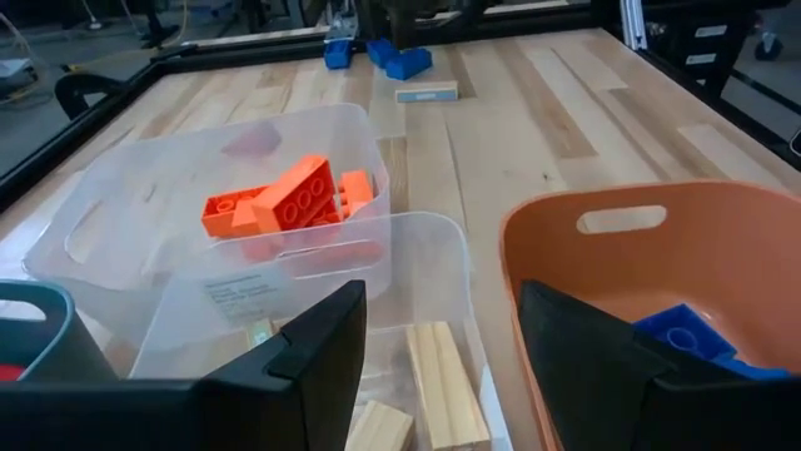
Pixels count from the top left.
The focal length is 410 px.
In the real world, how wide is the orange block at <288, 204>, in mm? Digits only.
35

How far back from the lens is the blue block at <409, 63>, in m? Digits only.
0.555

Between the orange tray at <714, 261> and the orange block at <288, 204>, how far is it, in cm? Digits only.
25.2

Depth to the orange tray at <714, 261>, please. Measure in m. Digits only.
0.219

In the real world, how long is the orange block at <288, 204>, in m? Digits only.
0.066

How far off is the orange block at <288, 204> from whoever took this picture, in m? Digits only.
0.268

